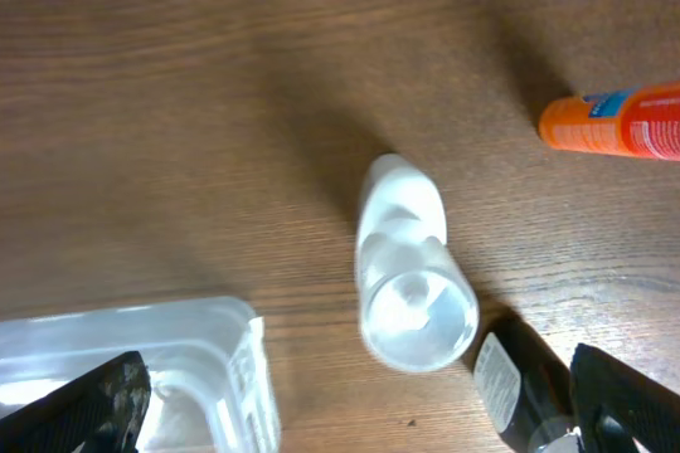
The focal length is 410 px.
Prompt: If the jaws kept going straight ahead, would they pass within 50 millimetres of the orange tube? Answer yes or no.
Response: no

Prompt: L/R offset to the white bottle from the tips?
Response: right 19 millimetres

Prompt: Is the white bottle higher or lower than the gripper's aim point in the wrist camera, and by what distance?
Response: up 10 millimetres

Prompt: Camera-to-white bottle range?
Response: roughly 108 millimetres

